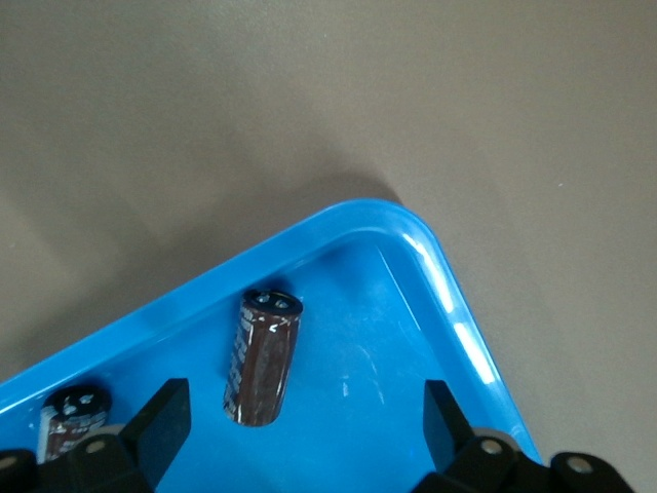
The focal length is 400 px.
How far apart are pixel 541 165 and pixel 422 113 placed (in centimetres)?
6.5

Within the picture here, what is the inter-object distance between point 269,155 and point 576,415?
23.0 cm

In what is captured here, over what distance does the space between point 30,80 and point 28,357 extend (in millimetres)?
140

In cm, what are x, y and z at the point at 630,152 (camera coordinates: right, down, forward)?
(14.7, -4.8, 19.4)

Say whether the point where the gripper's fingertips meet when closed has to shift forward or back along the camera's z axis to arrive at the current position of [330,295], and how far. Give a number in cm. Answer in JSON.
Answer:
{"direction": "forward", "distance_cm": 4.1}

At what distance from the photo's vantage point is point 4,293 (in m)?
0.201

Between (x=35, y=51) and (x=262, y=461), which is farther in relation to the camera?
(x=262, y=461)

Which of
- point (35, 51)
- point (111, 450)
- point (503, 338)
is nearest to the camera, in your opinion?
point (111, 450)

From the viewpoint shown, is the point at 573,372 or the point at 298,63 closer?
the point at 298,63

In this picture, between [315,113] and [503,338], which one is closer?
[315,113]

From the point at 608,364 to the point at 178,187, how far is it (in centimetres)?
25.3

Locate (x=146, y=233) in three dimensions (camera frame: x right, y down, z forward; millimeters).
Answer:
(-92, -9, 196)

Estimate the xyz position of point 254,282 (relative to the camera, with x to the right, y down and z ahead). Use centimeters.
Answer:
(-3.3, 1.4, 17.2)

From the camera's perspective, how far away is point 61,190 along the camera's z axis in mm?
188

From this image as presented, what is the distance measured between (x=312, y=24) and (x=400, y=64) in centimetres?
4.3

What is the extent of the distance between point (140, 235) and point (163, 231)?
0.47 inches

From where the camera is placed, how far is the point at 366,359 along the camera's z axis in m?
0.215

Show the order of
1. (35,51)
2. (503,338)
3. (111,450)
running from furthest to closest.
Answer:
(503,338) → (35,51) → (111,450)

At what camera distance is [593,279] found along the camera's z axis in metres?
0.211

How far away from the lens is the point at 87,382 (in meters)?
0.210

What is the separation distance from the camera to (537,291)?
21.2 centimetres

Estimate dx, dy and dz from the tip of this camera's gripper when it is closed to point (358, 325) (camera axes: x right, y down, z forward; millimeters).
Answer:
(25, -23, 45)

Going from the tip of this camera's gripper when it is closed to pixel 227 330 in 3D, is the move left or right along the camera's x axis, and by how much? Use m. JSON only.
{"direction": "left", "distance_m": 0.044}

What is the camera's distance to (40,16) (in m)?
0.169

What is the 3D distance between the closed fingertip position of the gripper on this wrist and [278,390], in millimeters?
31

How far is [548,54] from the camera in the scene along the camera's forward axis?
0.594 feet

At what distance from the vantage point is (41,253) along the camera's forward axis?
7.72 inches
